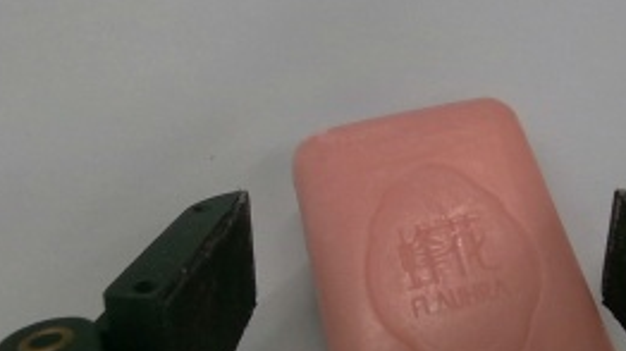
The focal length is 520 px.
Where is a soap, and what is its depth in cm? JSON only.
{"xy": [459, 290], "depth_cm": 9.7}
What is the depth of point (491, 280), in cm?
9.8
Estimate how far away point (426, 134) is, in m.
0.111
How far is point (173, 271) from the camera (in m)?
0.070
